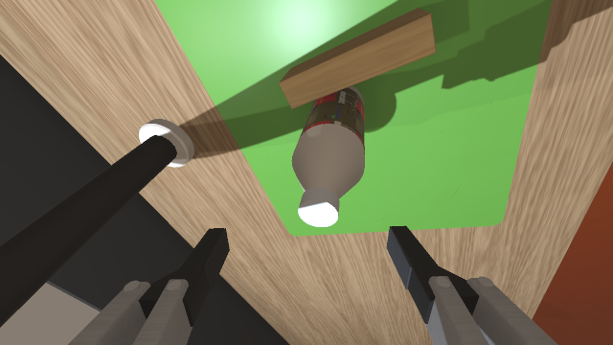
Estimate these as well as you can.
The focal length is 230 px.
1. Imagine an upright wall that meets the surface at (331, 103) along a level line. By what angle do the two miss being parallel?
0°
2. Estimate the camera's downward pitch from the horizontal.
50°
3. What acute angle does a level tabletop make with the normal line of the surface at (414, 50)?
90°
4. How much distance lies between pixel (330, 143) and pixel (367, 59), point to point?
10 cm
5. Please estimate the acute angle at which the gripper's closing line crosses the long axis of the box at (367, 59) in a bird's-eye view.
25°
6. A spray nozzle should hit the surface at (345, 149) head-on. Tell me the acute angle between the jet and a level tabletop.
28°
